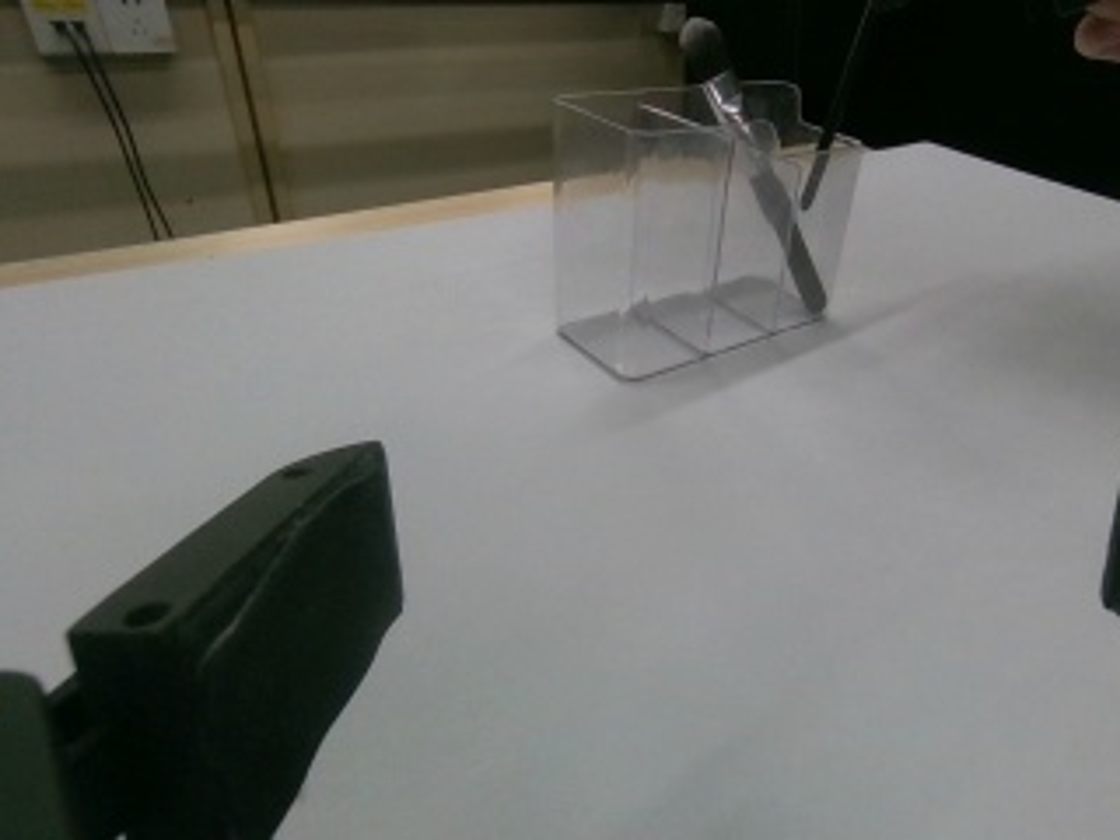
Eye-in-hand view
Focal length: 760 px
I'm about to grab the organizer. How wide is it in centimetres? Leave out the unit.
13.1
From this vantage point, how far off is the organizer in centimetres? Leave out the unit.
28.7
